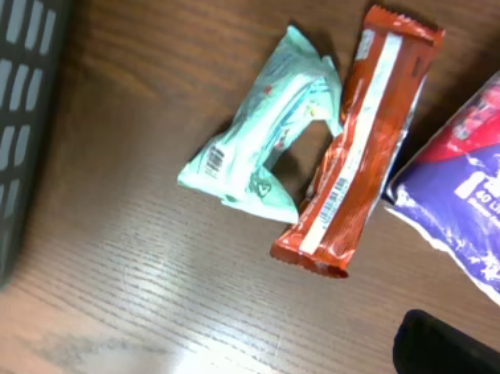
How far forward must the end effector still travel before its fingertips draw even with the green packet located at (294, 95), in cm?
Approx. 17.6 cm
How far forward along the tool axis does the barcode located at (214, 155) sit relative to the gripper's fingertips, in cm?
Approx. 17.9 cm
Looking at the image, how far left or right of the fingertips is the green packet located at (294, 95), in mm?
62 mm to the right
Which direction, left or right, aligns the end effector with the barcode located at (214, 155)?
Right
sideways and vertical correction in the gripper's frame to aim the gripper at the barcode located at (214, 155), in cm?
1.7 cm to the right / 3.1 cm down
